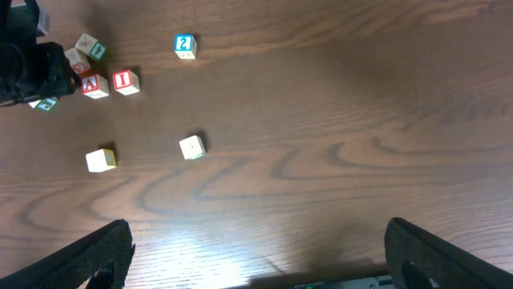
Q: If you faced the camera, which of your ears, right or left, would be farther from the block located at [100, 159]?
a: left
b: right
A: a
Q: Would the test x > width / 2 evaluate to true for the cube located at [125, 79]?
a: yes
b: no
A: b
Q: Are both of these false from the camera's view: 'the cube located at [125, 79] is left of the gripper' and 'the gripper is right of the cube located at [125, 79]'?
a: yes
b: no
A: b
